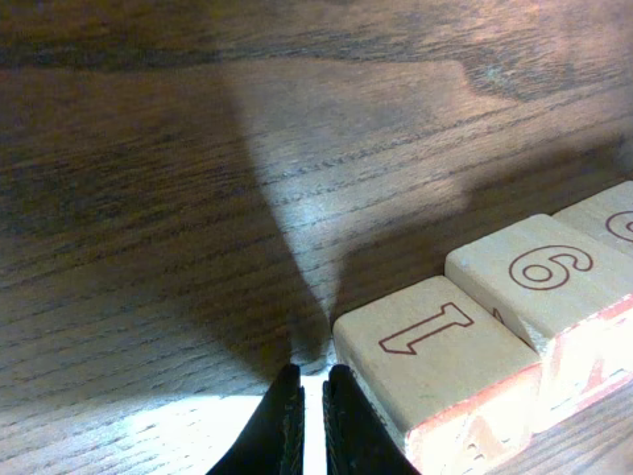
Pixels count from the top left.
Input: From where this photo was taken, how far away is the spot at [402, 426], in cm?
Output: 7.2 cm
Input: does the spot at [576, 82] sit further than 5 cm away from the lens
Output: yep
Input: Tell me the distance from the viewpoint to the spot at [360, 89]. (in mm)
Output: 72 mm
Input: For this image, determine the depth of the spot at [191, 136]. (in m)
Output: 0.064 m
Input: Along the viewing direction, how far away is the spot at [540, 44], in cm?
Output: 8.2 cm
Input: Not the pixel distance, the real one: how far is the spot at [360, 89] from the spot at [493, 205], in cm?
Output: 4.5 cm
